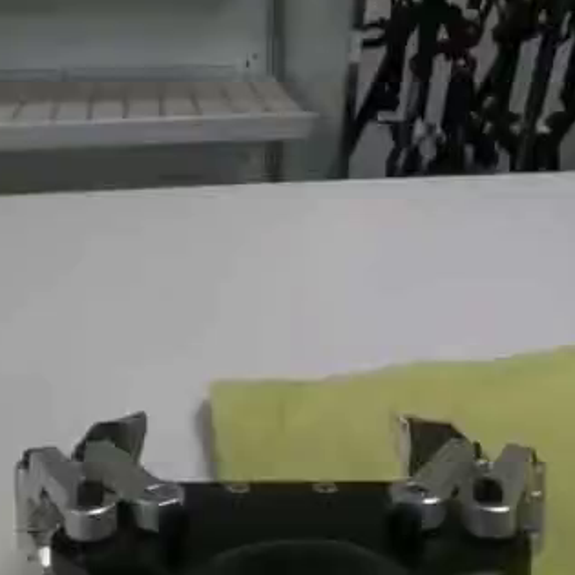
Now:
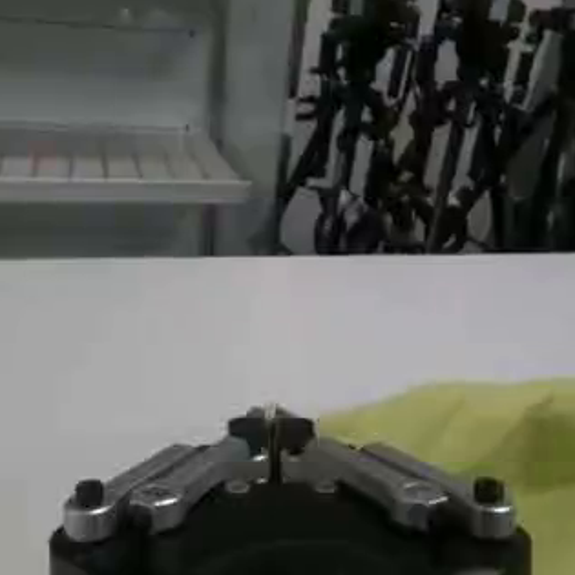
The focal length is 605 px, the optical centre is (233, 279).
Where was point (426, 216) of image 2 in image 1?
[511, 146]
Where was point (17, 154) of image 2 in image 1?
[75, 99]
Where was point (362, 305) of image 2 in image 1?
[447, 230]
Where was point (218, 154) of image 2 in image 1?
[280, 88]
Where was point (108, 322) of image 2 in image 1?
[163, 253]
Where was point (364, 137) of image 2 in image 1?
[441, 58]
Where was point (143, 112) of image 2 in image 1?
[201, 49]
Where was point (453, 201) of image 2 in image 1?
[543, 128]
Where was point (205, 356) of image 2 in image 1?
[270, 287]
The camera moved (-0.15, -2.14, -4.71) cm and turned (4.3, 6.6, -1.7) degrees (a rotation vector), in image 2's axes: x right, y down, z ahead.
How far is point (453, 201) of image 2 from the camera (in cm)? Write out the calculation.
Match in image 1: (543, 128)
Lens distortion: small
With the camera's turn undone = (543, 128) rotated by (-4.3, -6.6, 1.7) degrees = (459, 189)
Disparity in y = 189 − 201 = -12 px
Pixels from centre = 189 − 279 = -90 px
Depth = (focal length × move down − pixels from centre × move ahead) / disparity = (605 × (-2.14) − (-90) × (-4.71)) / (-12) = (-1294.7 − 423.9) / (-12) = -1718.6 / (-12) = 143.2 cm
